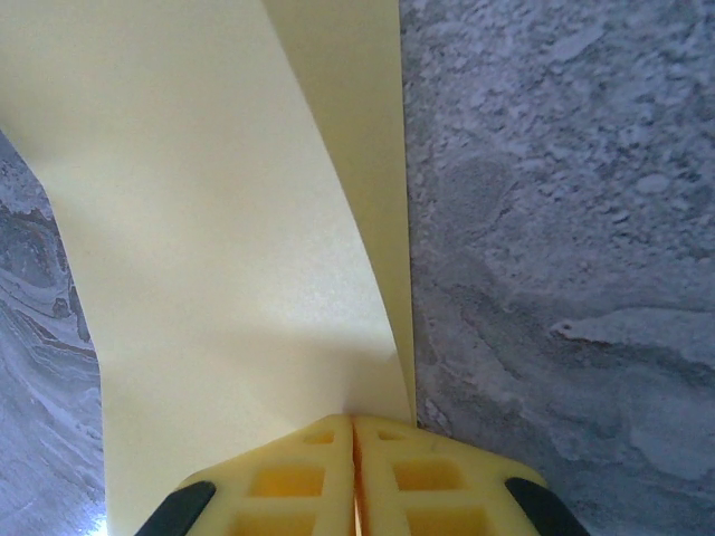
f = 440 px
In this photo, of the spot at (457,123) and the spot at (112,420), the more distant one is the spot at (112,420).
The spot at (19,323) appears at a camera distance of 14 cm.
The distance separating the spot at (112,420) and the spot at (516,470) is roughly 13 cm.
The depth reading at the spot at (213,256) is 9 cm.
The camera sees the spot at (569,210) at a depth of 6 cm.
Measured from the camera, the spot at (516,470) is 6 cm away.
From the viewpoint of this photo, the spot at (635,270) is 6 cm away.
